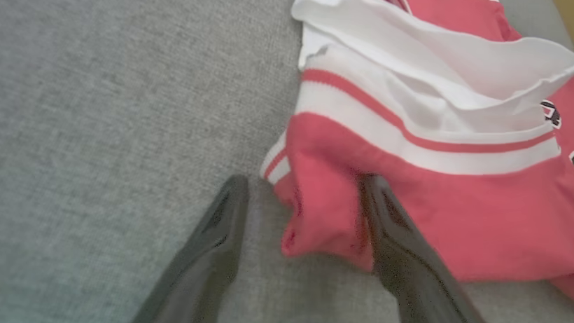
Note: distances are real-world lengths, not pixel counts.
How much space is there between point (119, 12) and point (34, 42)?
0.025 metres

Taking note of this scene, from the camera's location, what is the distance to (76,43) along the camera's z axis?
0.302ft

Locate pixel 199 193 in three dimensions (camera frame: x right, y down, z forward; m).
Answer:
(-0.023, 0.008, 0.092)

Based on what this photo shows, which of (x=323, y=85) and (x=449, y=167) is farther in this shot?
(x=449, y=167)

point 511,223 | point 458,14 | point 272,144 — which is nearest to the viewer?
point 272,144

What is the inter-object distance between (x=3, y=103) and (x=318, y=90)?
7.5cm

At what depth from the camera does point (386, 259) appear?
0.081 metres

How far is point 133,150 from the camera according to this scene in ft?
0.291

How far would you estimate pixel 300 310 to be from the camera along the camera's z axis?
9.3 cm

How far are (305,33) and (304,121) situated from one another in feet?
0.204

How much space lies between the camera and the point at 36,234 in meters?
0.073

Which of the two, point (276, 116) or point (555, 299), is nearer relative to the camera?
point (276, 116)

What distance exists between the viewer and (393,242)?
0.259 feet

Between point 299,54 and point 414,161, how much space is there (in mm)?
59

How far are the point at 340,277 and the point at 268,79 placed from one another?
0.069 m

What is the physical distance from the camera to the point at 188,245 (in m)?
0.078

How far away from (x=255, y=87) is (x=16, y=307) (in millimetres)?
83

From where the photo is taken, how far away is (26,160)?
0.077 m

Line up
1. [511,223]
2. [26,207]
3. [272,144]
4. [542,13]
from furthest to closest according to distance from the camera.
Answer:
[542,13] → [511,223] → [272,144] → [26,207]

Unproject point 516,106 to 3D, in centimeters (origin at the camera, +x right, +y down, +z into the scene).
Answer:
(10.0, -2.4, 14.2)

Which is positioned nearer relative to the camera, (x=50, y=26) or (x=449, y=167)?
(x=50, y=26)

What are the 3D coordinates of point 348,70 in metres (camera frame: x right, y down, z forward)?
(0.018, -0.026, 0.098)

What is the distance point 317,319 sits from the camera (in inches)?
3.72
